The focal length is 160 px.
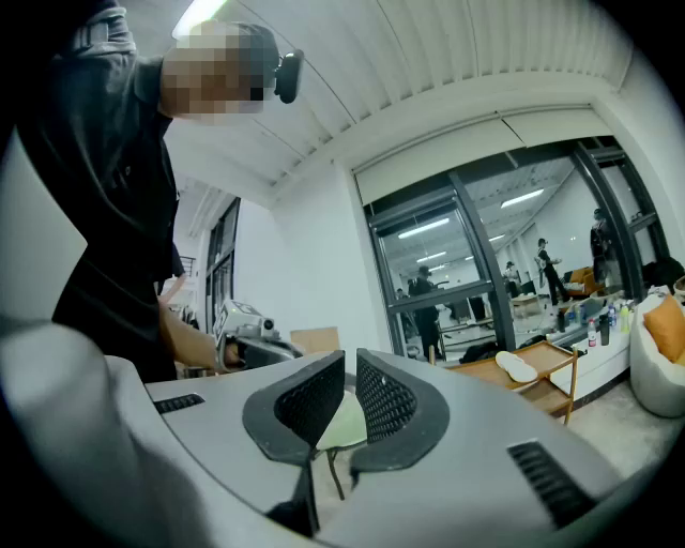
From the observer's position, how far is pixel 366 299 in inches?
46.39

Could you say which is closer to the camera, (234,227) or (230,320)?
(230,320)

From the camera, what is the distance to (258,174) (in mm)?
1753

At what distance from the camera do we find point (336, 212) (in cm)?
144.1

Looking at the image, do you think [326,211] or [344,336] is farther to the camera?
[326,211]

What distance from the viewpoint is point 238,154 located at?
138.9cm

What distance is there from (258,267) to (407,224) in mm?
1917

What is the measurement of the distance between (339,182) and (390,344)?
155.8 centimetres

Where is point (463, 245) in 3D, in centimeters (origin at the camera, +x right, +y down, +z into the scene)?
(96.8, -23.6, 118.5)

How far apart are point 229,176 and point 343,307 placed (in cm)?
199.2

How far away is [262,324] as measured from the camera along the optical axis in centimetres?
24.9

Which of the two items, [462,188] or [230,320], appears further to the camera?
[462,188]

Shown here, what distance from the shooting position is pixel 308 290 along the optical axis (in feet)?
4.91

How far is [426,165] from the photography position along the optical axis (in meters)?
1.25

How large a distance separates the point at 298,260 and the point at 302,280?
22.9 centimetres

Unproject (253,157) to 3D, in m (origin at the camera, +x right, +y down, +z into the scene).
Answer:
(-1.109, -1.352, 1.496)

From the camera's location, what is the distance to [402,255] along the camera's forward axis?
145.9cm
